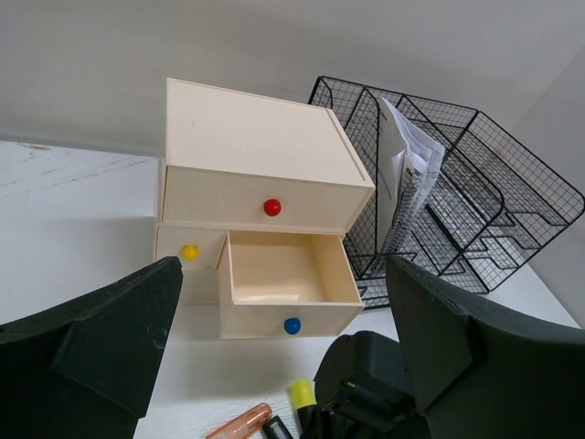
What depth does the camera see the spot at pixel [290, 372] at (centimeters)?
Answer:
47.7 centimetres
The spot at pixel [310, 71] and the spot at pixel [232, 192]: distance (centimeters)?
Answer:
40.4 centimetres
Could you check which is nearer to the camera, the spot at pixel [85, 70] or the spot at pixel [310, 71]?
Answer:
the spot at pixel [85, 70]
